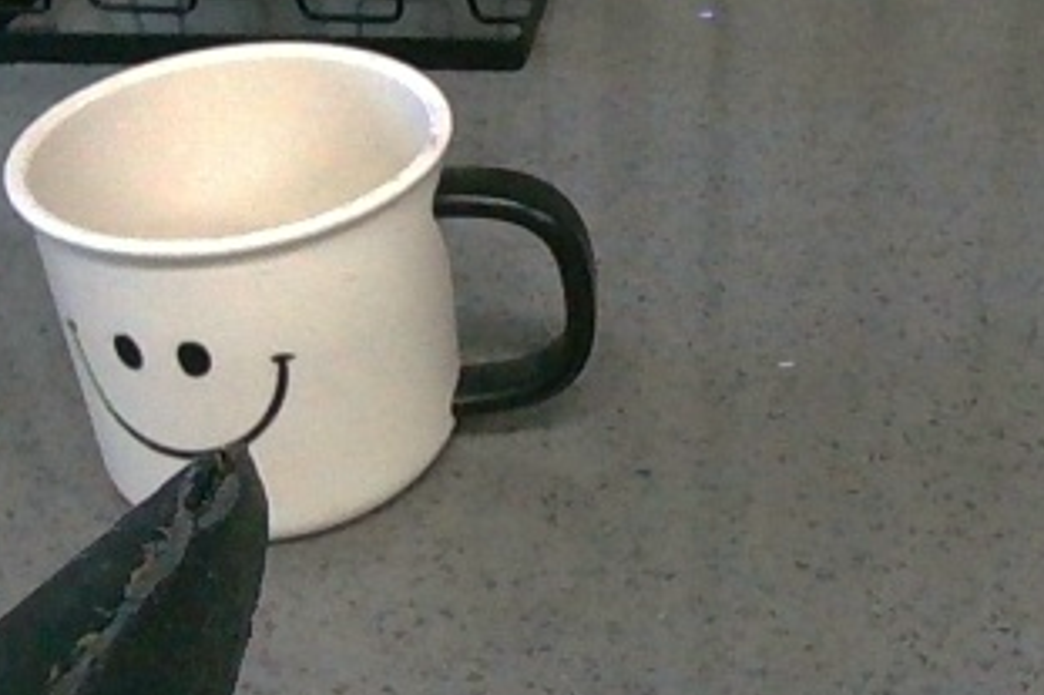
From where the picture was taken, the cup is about 26.5 centimetres away.
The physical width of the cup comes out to 10.8 centimetres.
